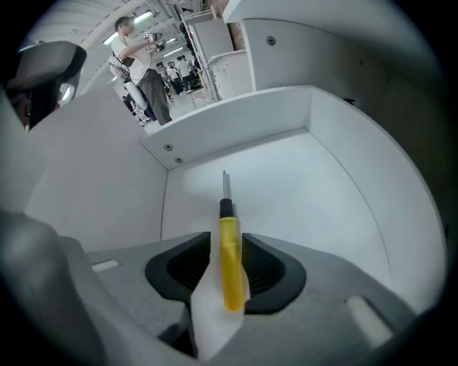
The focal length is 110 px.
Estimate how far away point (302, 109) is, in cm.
13.2
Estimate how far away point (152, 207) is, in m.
0.141
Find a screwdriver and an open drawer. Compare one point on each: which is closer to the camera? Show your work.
Screwdriver: pixel (229, 257), depth ≈ 9.0 cm
Open drawer: pixel (308, 192), depth ≈ 12.0 cm
Depths: 9.0 < 12.0
Closer: screwdriver
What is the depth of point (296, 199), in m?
0.121
